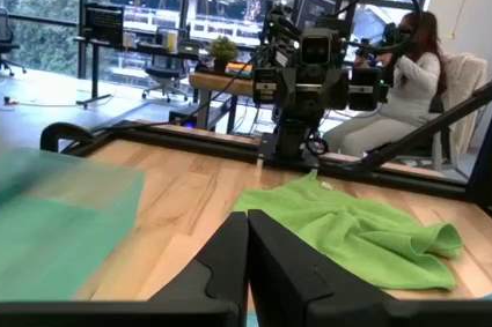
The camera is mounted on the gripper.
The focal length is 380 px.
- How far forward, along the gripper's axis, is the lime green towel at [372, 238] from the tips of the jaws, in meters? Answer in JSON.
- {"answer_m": 0.302}
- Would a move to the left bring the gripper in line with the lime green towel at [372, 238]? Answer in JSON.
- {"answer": false}
